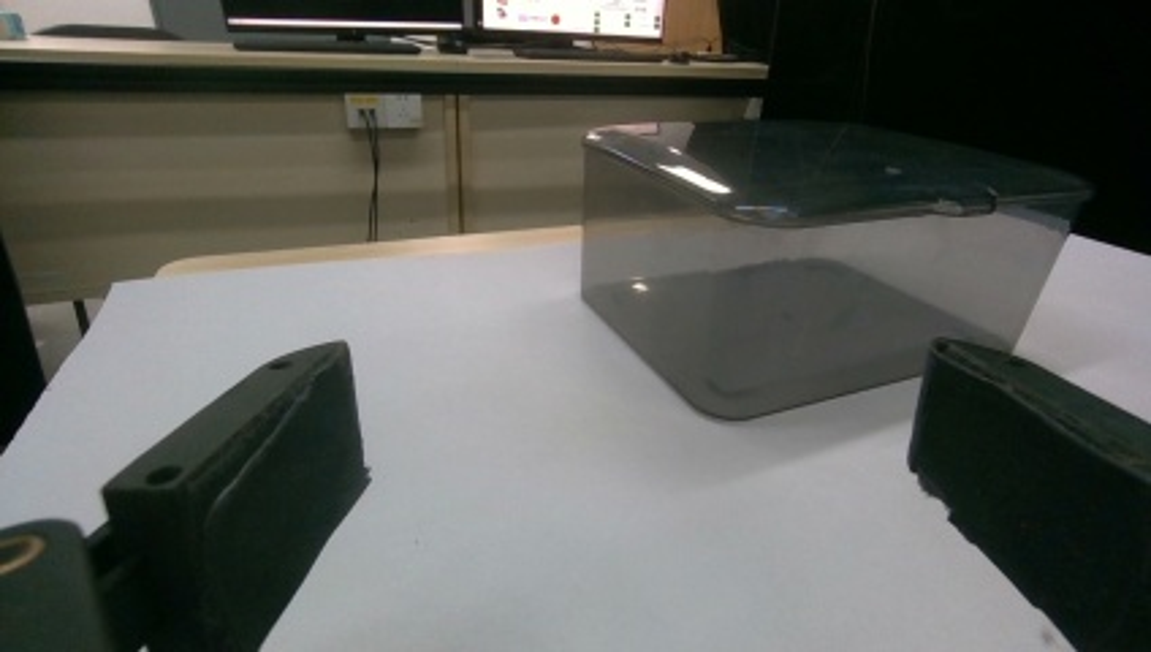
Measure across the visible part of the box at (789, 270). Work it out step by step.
Actual size ≈ 25.7 cm
Edge pixels: (582, 270), (1051, 270)
Size in the image = 1051 − 582 = 469 px
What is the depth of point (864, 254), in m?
0.252
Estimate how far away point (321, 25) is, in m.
1.546
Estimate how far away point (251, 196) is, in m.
1.327
